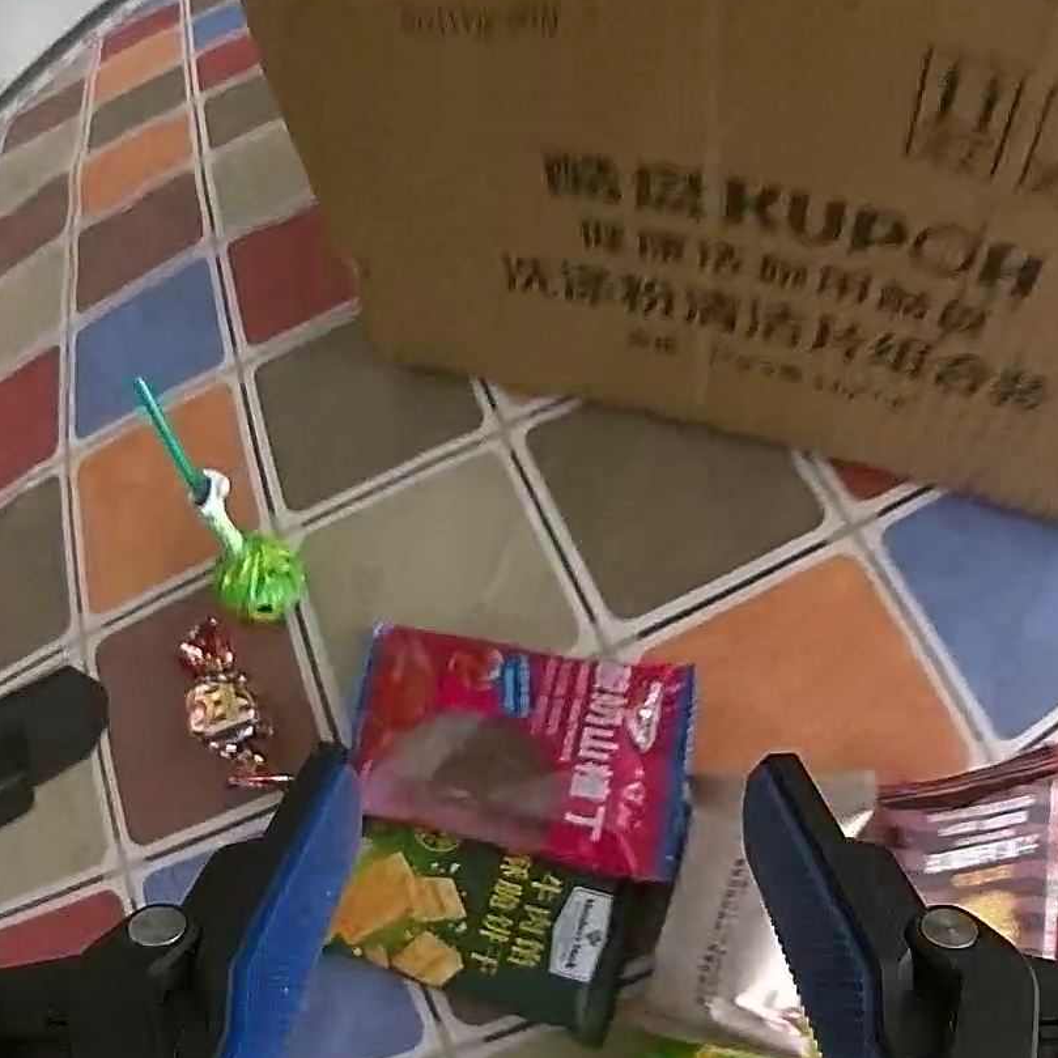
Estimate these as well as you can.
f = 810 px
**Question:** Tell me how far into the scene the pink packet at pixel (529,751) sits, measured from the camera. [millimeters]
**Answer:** 175

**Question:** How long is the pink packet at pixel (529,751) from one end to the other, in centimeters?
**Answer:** 7.8

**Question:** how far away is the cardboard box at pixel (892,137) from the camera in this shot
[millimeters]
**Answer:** 117

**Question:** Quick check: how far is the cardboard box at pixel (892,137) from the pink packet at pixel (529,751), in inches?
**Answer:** 5.7

